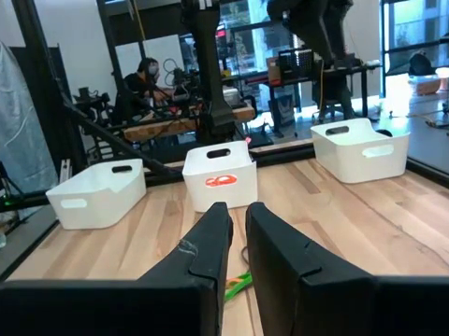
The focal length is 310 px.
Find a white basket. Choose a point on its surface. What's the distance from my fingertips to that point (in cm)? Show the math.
Where the fingertips would meet: at (243, 220), depth ≈ 10.9 cm
White basket: at (94, 199), depth ≈ 56.8 cm
Forward = object depth − fingertip depth = 56.8 − 10.9 = 45.9 cm
Right of the fingertips ≈ -23.1 cm
Down from the fingertips ≈ 3.9 cm
Total distance = √(forward² + right² + down²) = √(45.9² + (-23.1)² + 3.9²) = 51.5 cm
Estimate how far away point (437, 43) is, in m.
3.867
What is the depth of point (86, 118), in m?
0.760
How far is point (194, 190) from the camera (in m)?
0.564
